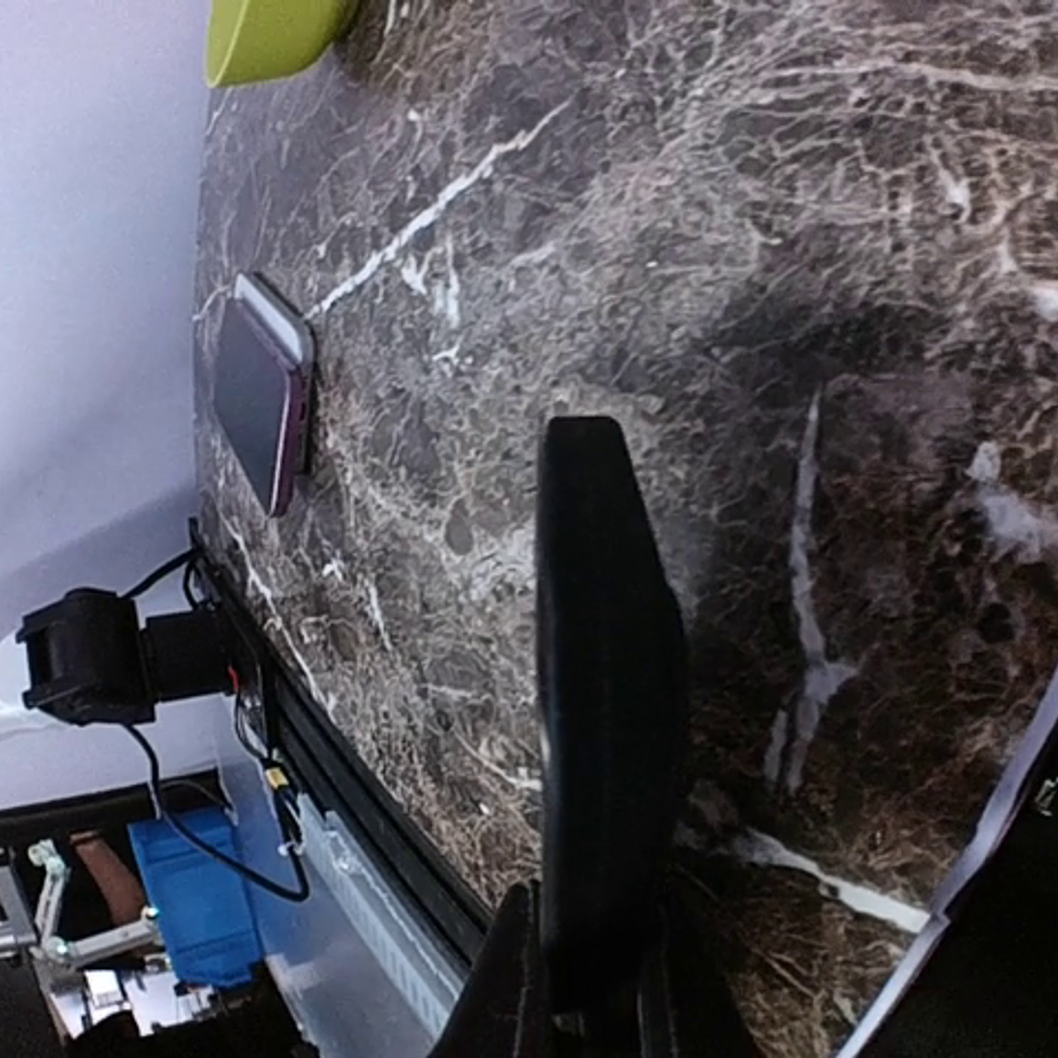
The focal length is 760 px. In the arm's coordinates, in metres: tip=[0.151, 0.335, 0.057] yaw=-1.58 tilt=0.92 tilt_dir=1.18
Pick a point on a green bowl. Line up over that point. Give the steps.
Green bowl: pixel (256, 38)
Spot straight below the gripper: (815, 796)
Gap right in the image ~ -0.207 m
Gap up in the image ~ 0.217 m
Image right, in the arm's axes = (cos(yaw), sin(yaw)) = (cos(-1.58), sin(-1.58)) = (-0.009, -1.000)
Image up, in the arm's axes = (-sin(yaw), cos(yaw)) = (1.000, -0.009)
Move = gap right * image right + gap up * image up = -0.207 * (-0.009, -1.000) + 0.217 * (1.000, -0.009) = (0.219, 0.205) m
Goal = tip + move = (0.151, 0.335) + (0.219, 0.205) = (0.370, 0.540) m
Length of the move = sqrt(0.219**2 + 0.205**2) = 0.300 m
Lined up before moving (within 0.02 m)? 0.300 >= 0.02, so no
